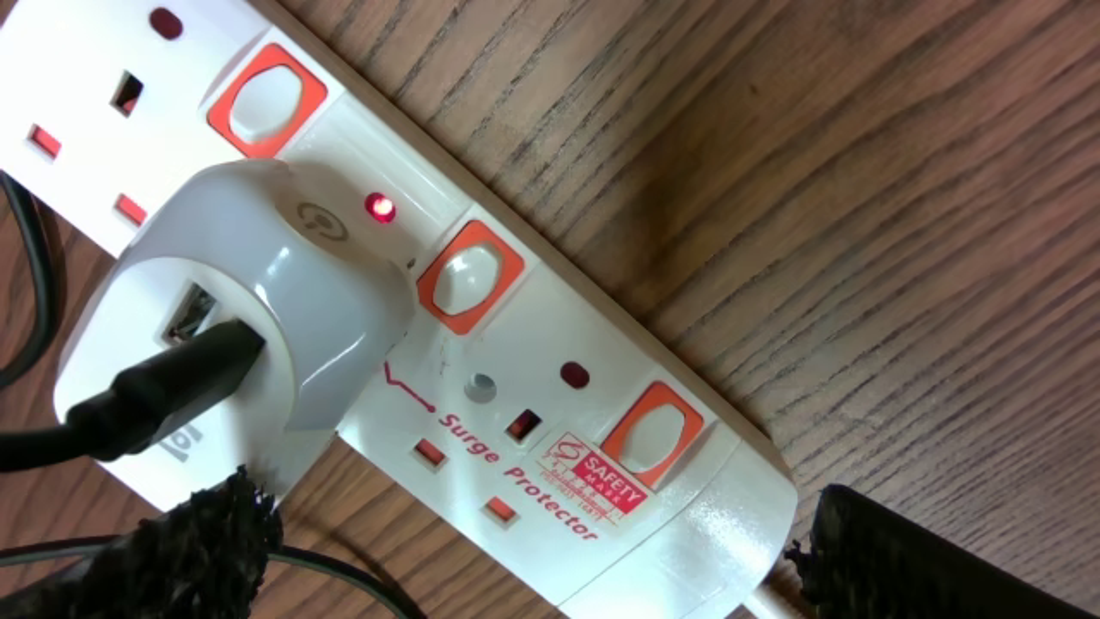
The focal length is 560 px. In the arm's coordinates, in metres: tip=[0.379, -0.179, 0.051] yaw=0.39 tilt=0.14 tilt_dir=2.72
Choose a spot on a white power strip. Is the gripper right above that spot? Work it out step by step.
White power strip: at (533, 415)
Where the gripper would land: (558, 420)
Offset right in the image ≈ -0.006 m
Offset up in the image ≈ 0.000 m
Image right, in the arm's axes = (cos(yaw), sin(yaw)) = (cos(0.39), sin(0.39)) = (0.925, 0.380)
Image up, in the arm's axes = (-sin(yaw), cos(yaw)) = (-0.380, 0.925)
Move = offset right × image right + offset up × image up = -0.006 × (0.925, 0.380) + 0.000 × (-0.380, 0.925) = (-0.006, -0.002) m
Target = tip + move = (0.379, -0.179) + (-0.006, -0.002) = (0.373, -0.181) m
Distance to move = √((-0.006)² + (-0.002)²) = 0.006 m
Lined up (within 0.02 m)? 0.006 < 0.02, so yes
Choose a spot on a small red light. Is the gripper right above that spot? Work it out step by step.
Small red light: at (380, 205)
Where the gripper would land: (558, 420)
Offset right in the image ≈ -0.038 m
Offset up in the image ≈ 0.046 m
Image right, in the arm's axes = (cos(yaw), sin(yaw)) = (cos(0.39), sin(0.39)) = (0.925, 0.380)
Image up, in the arm's axes = (-sin(yaw), cos(yaw)) = (-0.380, 0.925)
Move = offset right × image right + offset up × image up = -0.038 × (0.925, 0.380) + 0.046 × (-0.380, 0.925) = (-0.053, 0.028) m
Target = tip + move = (0.379, -0.179) + (-0.053, 0.028) = (0.326, -0.151) m
Distance to move = √((-0.053)² + 0.028²) = 0.060 m
Lined up (within 0.02 m)? 0.060 ≥ 0.02, so no
